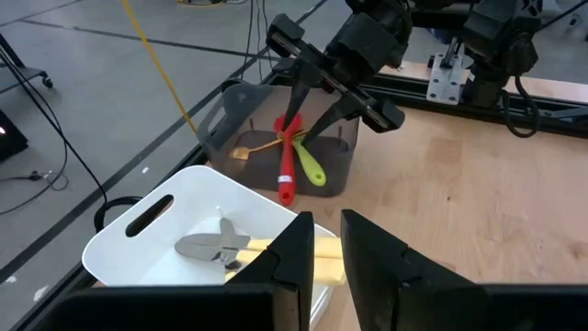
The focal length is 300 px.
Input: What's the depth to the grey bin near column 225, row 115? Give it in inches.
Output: 16.6
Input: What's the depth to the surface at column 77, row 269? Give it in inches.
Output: 11.9
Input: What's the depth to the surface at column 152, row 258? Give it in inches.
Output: 12.5
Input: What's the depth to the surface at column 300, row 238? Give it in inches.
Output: 3.2
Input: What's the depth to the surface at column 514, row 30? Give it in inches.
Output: 15.3
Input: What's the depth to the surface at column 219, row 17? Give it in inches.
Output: 133.1
